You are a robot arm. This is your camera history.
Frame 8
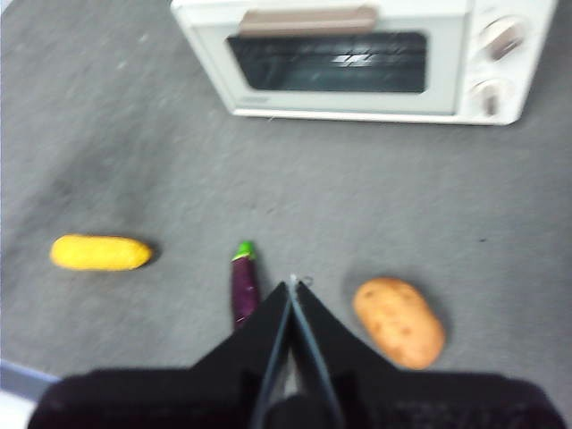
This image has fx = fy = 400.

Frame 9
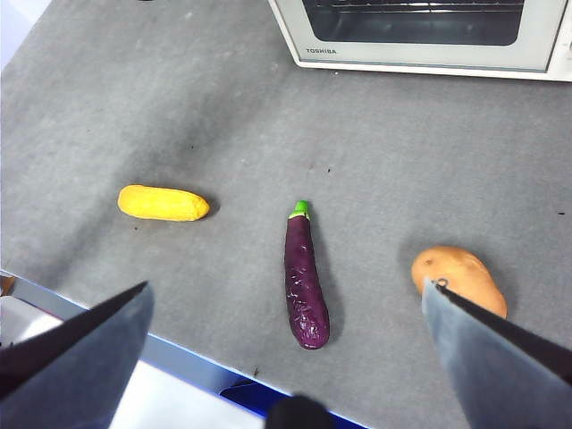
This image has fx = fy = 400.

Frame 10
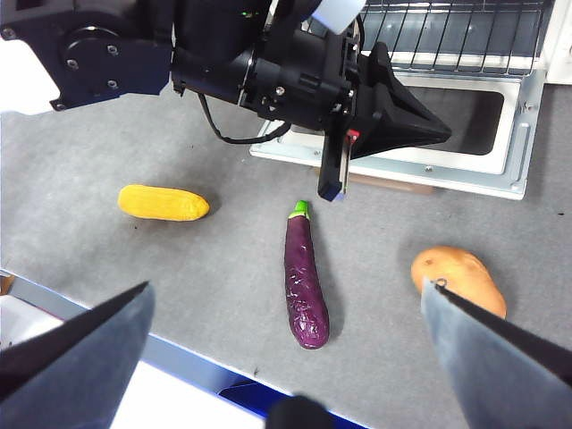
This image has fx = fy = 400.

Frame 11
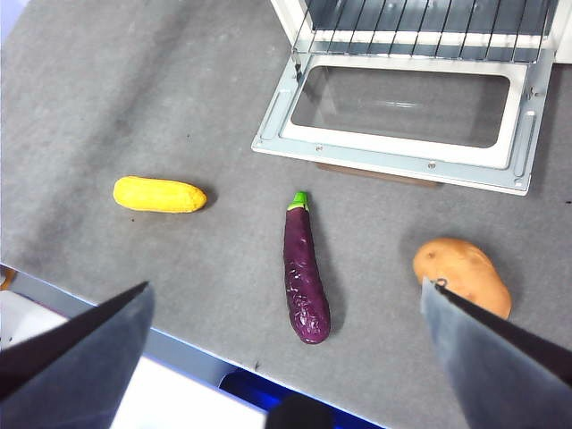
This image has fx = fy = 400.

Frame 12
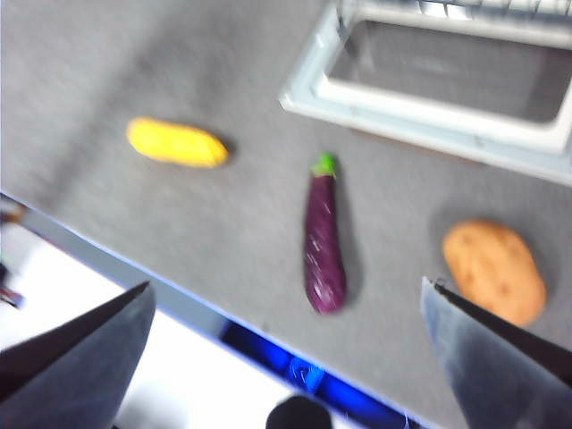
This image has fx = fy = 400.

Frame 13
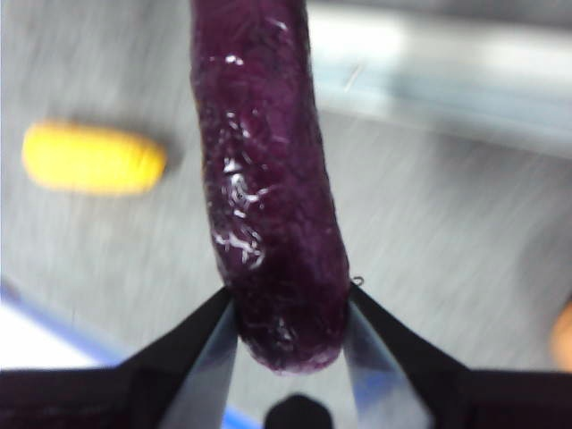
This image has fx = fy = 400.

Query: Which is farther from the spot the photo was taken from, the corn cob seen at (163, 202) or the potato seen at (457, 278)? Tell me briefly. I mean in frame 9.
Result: The corn cob, I'd say.
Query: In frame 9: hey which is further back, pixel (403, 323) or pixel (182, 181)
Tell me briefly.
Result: Probably pixel (182, 181).
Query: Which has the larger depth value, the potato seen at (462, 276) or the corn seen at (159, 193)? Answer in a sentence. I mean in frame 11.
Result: The corn lies farther out.
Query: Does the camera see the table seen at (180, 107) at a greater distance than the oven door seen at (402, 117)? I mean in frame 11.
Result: yes
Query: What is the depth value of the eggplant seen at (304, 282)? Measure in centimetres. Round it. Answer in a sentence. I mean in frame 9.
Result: I'd say 41cm.
